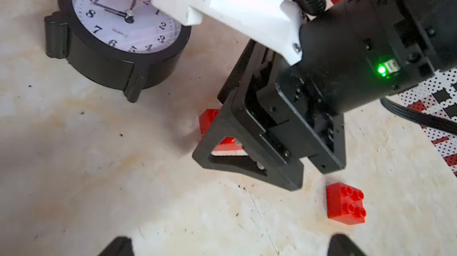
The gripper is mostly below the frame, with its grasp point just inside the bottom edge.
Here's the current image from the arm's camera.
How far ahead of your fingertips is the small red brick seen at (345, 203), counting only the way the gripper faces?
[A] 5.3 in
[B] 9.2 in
A
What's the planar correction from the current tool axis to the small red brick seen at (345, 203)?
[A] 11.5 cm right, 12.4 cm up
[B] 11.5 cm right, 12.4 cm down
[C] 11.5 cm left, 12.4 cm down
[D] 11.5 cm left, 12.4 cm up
B
